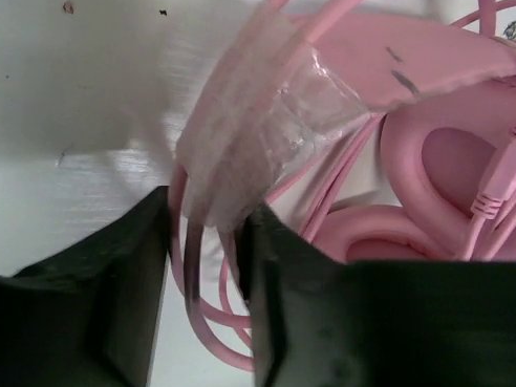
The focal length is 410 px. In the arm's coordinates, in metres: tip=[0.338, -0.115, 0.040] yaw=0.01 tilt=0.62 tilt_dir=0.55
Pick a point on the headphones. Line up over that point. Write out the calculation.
Headphones: at (477, 103)
Spot straight below the gripper: (171, 159)
Gap right in the picture ≈ 0.109 m
Gap up in the picture ≈ 0.023 m
Picture right, in the arm's axes = (cos(yaw), sin(yaw)) = (cos(0.01), sin(0.01)) = (1.000, 0.010)
Picture up, in the arm's axes = (-sin(yaw), cos(yaw)) = (-0.010, 1.000)
Move = gap right × picture right + gap up × picture up = 0.109 × (1.000, 0.010) + 0.023 × (-0.010, 1.000) = (0.109, 0.024) m
Goal = tip + move = (0.338, -0.115) + (0.109, 0.024) = (0.447, -0.091) m
Distance to move = √(0.109² + 0.024²) = 0.112 m
Lined up before the move (within 0.02 m)? 0.112 ≥ 0.02, so no
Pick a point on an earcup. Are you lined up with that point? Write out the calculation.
Earcup: at (439, 142)
Spot straight below the gripper: (171, 159)
Gap right in the picture ≈ 0.124 m
Gap up in the picture ≈ -0.009 m (measured in the arm's xy plane; from this camera angle, the point appears above the landing spot)
Picture right, in the arm's axes = (cos(yaw), sin(yaw)) = (cos(0.01), sin(0.01)) = (1.000, 0.010)
Picture up, in the arm's axes = (-sin(yaw), cos(yaw)) = (-0.010, 1.000)
Move = gap right × picture right + gap up × picture up = 0.124 × (1.000, 0.010) + (-0.009) × (-0.010, 1.000) = (0.124, -0.008) m
Goal = tip + move = (0.338, -0.115) + (0.124, -0.008) = (0.462, -0.123) m
Distance to move = √(0.124² + (-0.008)²) = 0.124 m
Lined up (within 0.02 m)? 0.124 ≥ 0.02, so no
